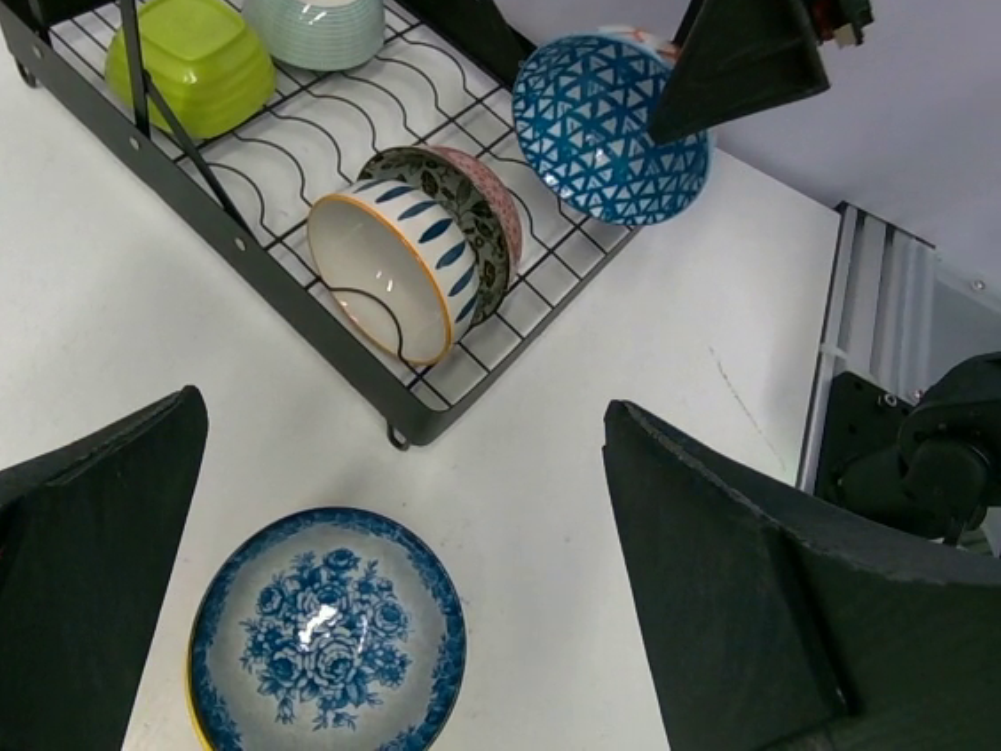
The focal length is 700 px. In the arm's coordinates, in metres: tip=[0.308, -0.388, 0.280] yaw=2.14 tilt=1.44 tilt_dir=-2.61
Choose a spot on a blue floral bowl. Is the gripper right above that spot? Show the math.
Blue floral bowl: pixel (329, 631)
Where the gripper would land: (316, 605)
Offset right in the image ≈ 0.007 m
Offset up in the image ≈ -0.011 m
Image right, in the arm's axes = (cos(yaw), sin(yaw)) = (cos(2.14), sin(2.14)) = (-0.539, 0.842)
Image up, in the arm's axes = (-sin(yaw), cos(yaw)) = (-0.842, -0.539)
Move = offset right × image right + offset up × image up = 0.007 × (-0.539, 0.842) + (-0.011) × (-0.842, -0.539) = (0.005, 0.012) m
Target = tip + move = (0.308, -0.388) + (0.005, 0.012) = (0.313, -0.376) m
Distance to move = √(0.005² + 0.012²) = 0.013 m
Lined up (within 0.02 m)? 0.013 < 0.02, so yes
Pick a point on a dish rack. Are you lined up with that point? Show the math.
Dish rack: pixel (245, 183)
Where the gripper would land: (316, 605)
Offset right in the image ≈ -0.074 m
Offset up in the image ≈ 0.268 m
Image right, in the arm's axes = (cos(yaw), sin(yaw)) = (cos(2.14), sin(2.14)) = (-0.539, 0.842)
Image up, in the arm's axes = (-sin(yaw), cos(yaw)) = (-0.842, -0.539)
Move = offset right × image right + offset up × image up = -0.074 × (-0.539, 0.842) + 0.268 × (-0.842, -0.539) = (-0.186, -0.207) m
Target = tip + move = (0.308, -0.388) + (-0.186, -0.207) = (0.122, -0.595) m
Distance to move = √((-0.186)² + (-0.207)²) = 0.278 m
Lined up (within 0.02 m)? 0.278 ≥ 0.02, so no
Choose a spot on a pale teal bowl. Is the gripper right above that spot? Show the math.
Pale teal bowl: pixel (313, 0)
Where the gripper would land: (316, 605)
Offset right in the image ≈ -0.046 m
Offset up in the image ≈ 0.396 m
Image right, in the arm's axes = (cos(yaw), sin(yaw)) = (cos(2.14), sin(2.14)) = (-0.539, 0.842)
Image up, in the arm's axes = (-sin(yaw), cos(yaw)) = (-0.842, -0.539)
Move = offset right × image right + offset up × image up = -0.046 × (-0.539, 0.842) + 0.396 × (-0.842, -0.539) = (-0.309, -0.252) m
Target = tip + move = (0.308, -0.388) + (-0.309, -0.252) = (-0.001, -0.640) m
Distance to move = √((-0.309)² + (-0.252)²) = 0.399 m
Lined up (within 0.02 m)? 0.399 ≥ 0.02, so no
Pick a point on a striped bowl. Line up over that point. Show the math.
Striped bowl: pixel (394, 281)
Where the gripper would land: (316, 605)
Offset right in the image ≈ 0.028 m
Offset up in the image ≈ 0.186 m
Image right, in the arm's axes = (cos(yaw), sin(yaw)) = (cos(2.14), sin(2.14)) = (-0.539, 0.842)
Image up, in the arm's axes = (-sin(yaw), cos(yaw)) = (-0.842, -0.539)
Move = offset right × image right + offset up × image up = 0.028 × (-0.539, 0.842) + 0.186 × (-0.842, -0.539) = (-0.172, -0.077) m
Target = tip + move = (0.308, -0.388) + (-0.172, -0.077) = (0.136, -0.465) m
Distance to move = √((-0.172)² + (-0.077)²) = 0.188 m
Lined up already (within 0.02 m)? 0.188 ≥ 0.02, so no
